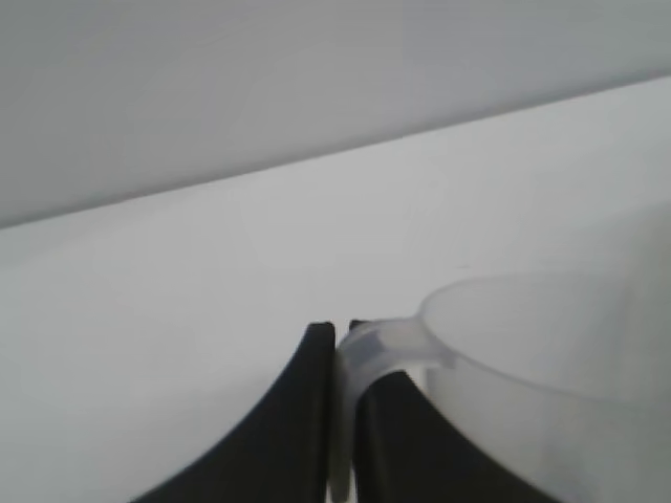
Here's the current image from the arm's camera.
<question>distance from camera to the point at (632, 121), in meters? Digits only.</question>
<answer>0.342</answer>
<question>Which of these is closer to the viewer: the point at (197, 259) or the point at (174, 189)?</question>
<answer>point at (197, 259)</answer>
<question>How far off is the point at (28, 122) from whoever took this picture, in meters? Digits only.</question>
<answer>0.341</answer>
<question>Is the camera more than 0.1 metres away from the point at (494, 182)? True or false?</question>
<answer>True</answer>
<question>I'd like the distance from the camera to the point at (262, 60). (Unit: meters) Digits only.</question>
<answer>0.348</answer>
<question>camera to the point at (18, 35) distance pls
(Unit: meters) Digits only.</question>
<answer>0.307</answer>
